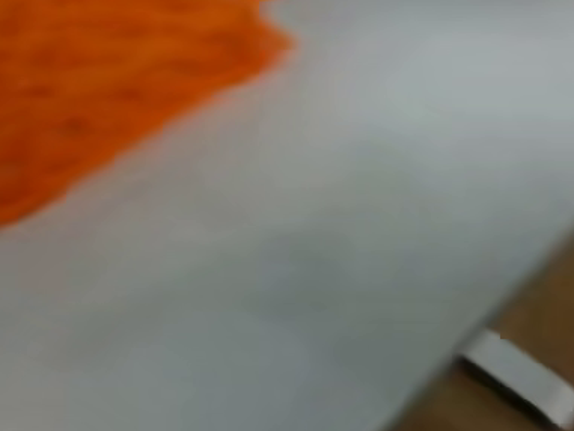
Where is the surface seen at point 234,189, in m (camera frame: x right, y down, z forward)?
(-0.028, -0.014, 0.487)

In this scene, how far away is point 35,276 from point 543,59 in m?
0.325

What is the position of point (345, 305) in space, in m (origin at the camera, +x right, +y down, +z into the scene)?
(0.028, 0.043, 0.439)

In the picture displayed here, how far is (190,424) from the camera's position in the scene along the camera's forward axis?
0.396 metres

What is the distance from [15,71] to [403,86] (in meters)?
0.216

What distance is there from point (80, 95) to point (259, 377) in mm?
165

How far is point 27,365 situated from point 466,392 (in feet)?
0.646

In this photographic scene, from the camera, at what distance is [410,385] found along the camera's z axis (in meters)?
0.410

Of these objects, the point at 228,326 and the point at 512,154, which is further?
the point at 512,154

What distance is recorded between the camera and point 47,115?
0.447 m

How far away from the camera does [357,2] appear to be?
0.593m

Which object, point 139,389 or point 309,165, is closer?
point 139,389

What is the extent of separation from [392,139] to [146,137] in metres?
0.134

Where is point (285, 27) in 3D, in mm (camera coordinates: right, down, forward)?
(0, -115, 572)

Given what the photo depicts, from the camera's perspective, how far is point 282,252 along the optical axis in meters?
0.460

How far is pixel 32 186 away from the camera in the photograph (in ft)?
1.507

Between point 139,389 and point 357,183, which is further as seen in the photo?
point 357,183

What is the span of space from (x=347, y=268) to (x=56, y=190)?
150 millimetres

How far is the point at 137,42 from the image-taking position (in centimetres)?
48.5

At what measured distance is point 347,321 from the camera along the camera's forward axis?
433mm

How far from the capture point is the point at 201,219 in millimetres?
473
